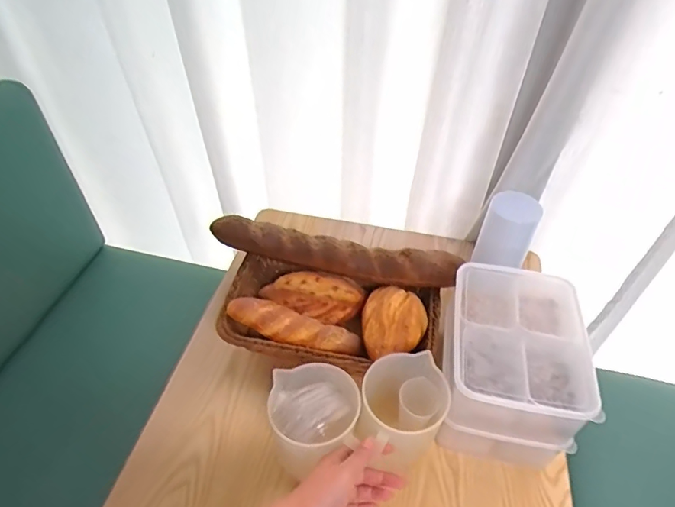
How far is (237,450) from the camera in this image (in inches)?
27.12

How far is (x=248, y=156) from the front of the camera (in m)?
1.294

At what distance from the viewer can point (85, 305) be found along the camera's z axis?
1.499m

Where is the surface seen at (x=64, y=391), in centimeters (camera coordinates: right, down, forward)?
(-83.4, 42.1, 148.0)

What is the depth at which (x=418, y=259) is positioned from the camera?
0.819m

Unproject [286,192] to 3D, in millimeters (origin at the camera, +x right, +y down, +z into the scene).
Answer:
(-125, -151, 1189)

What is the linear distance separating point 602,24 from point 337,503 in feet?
2.295

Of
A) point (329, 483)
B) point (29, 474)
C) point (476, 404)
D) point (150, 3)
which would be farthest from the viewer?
point (29, 474)

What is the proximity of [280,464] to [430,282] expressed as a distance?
370 mm

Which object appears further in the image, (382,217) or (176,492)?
(382,217)

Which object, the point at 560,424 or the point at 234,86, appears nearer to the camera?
the point at 560,424

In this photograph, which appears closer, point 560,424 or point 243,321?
point 560,424

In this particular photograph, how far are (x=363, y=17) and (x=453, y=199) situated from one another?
42.1 cm

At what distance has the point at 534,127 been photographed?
0.788 metres

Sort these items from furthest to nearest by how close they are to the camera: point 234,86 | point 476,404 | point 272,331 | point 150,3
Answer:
1. point 234,86
2. point 150,3
3. point 272,331
4. point 476,404

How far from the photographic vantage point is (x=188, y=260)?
159.3 centimetres

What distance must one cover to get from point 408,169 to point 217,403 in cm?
62.7

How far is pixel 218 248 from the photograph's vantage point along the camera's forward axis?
5.406ft

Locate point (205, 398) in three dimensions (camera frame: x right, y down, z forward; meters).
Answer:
(-0.207, 0.228, 0.763)

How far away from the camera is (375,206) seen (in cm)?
113.3

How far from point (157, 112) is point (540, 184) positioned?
2.939ft

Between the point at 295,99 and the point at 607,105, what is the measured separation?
58.1 cm

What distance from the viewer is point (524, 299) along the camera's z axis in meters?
0.732
